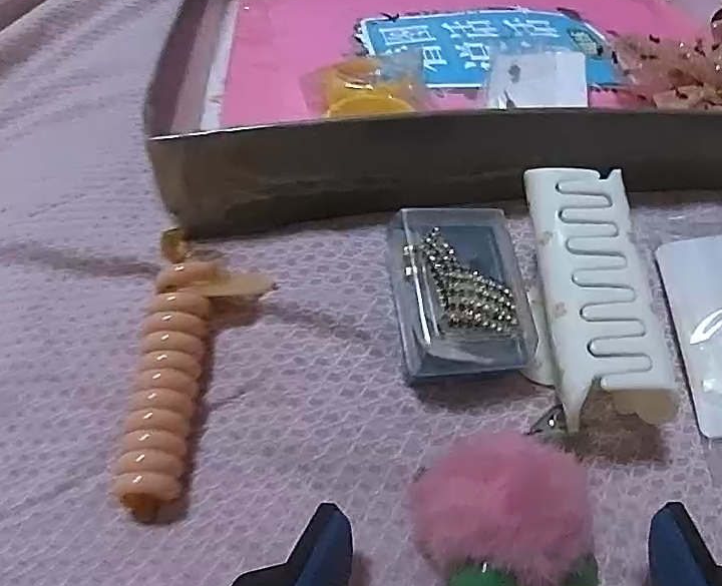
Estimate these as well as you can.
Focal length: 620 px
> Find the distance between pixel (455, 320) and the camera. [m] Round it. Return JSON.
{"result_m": 0.15}
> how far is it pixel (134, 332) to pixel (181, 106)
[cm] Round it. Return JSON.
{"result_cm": 10}
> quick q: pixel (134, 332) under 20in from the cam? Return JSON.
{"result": true}
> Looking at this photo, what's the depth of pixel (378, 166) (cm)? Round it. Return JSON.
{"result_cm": 19}
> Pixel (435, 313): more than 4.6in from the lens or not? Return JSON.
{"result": true}
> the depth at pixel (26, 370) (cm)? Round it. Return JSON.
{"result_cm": 16}
